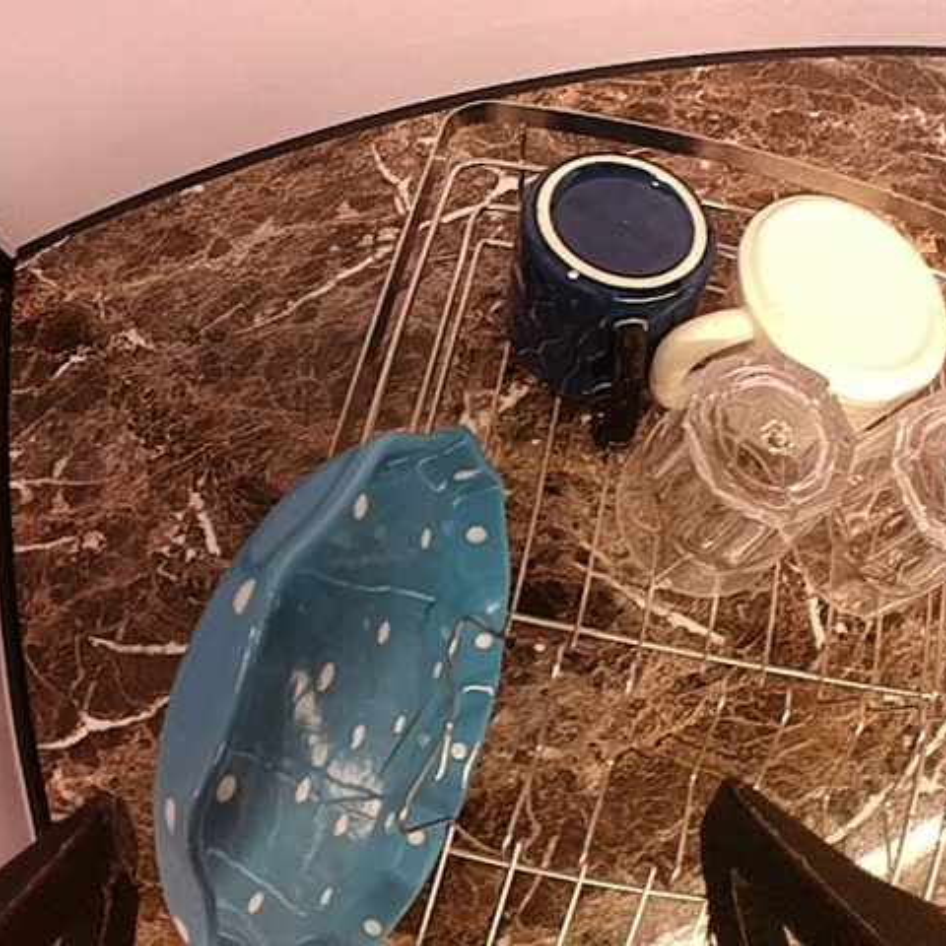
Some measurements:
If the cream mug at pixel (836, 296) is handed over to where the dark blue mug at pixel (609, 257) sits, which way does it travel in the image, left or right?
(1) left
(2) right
1
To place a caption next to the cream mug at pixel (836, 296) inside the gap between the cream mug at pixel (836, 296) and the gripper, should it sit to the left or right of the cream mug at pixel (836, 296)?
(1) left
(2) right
1
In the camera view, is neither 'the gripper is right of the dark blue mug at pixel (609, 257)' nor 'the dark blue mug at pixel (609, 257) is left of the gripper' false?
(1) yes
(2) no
2
